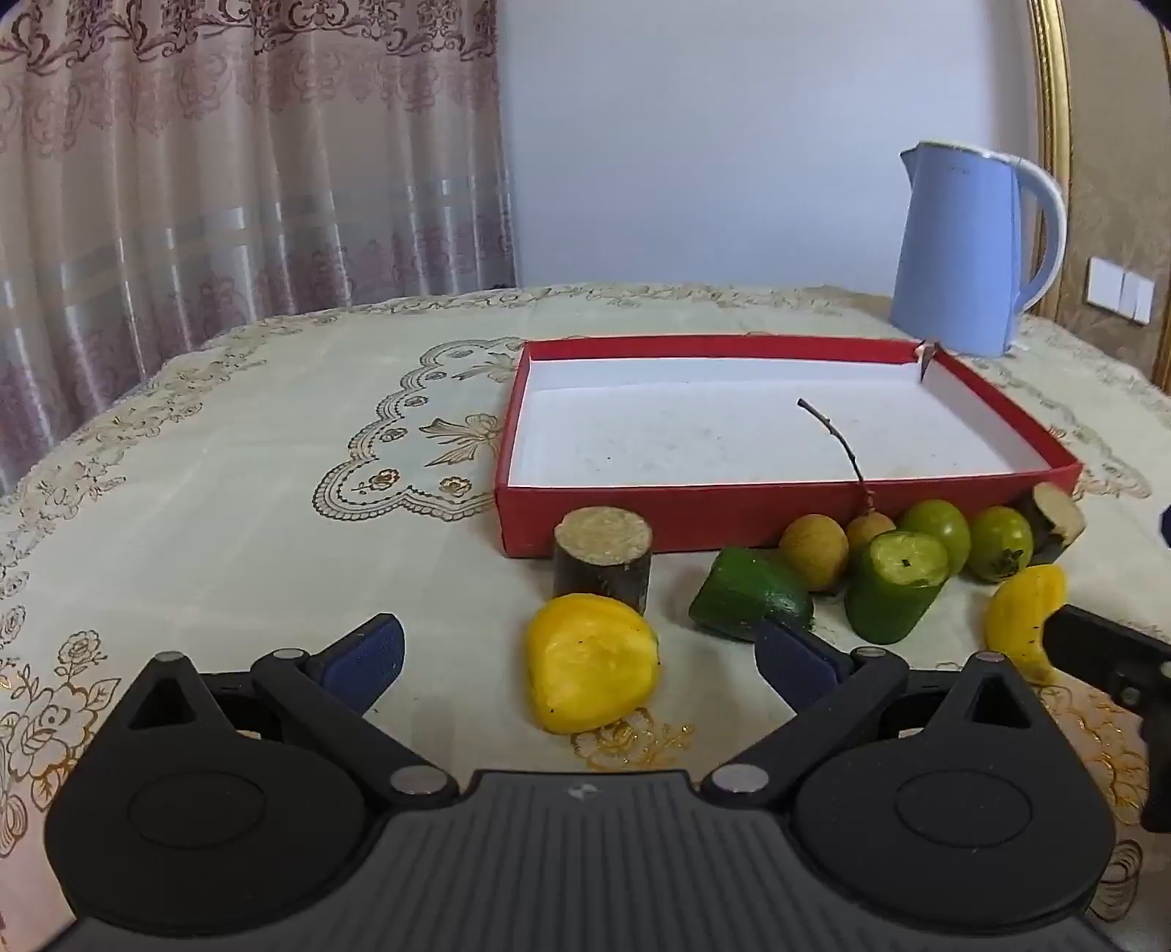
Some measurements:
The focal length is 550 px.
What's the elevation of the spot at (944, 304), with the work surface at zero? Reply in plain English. Measured up from the work surface, the spot at (944, 304) is at 0.045 m.
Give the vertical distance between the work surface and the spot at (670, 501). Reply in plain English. Measured up from the work surface, the spot at (670, 501) is at 0.029 m.
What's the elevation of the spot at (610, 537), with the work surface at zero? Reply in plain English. Measured up from the work surface, the spot at (610, 537) is at 0.031 m.
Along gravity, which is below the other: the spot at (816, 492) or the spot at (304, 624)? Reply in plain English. Of the spot at (816, 492) and the spot at (304, 624), the spot at (304, 624) is lower.
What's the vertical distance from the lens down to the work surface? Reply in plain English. The camera is 0.147 m above the work surface.
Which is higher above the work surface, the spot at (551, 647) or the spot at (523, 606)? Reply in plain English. Of the spot at (551, 647) and the spot at (523, 606), the spot at (551, 647) is higher.
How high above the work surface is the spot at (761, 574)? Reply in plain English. Measured up from the work surface, the spot at (761, 574) is at 0.026 m.
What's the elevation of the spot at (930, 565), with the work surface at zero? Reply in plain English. Relative to the work surface, the height of the spot at (930, 565) is 0.031 m.
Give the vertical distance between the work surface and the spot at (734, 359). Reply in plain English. Measured up from the work surface, the spot at (734, 359) is at 0.020 m.
